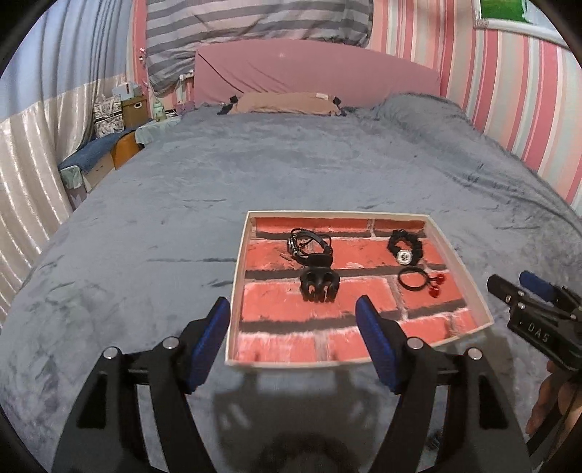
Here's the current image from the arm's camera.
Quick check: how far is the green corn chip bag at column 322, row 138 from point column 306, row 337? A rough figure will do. not in this picture
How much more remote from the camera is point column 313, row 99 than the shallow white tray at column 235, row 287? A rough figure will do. 1.07 meters
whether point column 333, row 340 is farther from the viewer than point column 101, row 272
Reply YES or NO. NO
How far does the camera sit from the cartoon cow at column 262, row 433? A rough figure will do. no cartoon cow in view
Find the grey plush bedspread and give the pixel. column 255, row 175
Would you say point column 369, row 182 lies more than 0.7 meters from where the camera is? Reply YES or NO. NO
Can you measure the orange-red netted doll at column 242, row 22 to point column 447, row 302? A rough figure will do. no orange-red netted doll in view
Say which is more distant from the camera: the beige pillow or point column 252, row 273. the beige pillow
